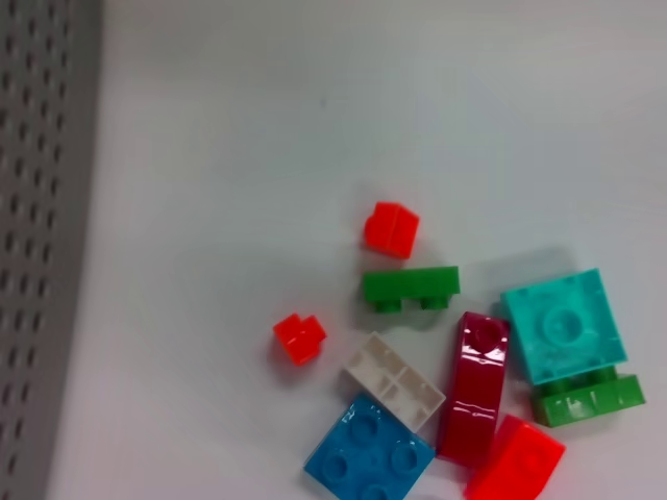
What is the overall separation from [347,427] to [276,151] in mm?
100

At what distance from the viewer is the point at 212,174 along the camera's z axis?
23.0cm

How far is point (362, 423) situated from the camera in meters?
0.205

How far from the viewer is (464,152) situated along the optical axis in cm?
22.9

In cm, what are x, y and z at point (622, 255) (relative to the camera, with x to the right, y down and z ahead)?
(10.3, 0.1, 22.2)

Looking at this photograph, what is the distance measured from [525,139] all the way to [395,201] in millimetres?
52

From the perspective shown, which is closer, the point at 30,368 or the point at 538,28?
the point at 30,368

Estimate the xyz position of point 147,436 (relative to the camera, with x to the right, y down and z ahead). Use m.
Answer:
(-0.061, 0.062, 0.217)

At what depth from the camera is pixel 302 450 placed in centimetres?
21.5

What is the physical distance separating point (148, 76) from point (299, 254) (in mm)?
87

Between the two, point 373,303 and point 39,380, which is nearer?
point 39,380

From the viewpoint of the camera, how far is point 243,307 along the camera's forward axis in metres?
0.223

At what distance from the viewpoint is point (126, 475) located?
21.5cm

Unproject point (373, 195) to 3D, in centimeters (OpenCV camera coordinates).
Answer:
(1.7, -2.1, 22.7)

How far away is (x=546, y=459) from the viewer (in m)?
0.198

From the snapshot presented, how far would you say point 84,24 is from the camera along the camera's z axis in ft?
0.699

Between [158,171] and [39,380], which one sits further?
[158,171]

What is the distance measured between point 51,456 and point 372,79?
0.560ft

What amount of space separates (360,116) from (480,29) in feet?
0.181

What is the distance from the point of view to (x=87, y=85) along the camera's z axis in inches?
8.44
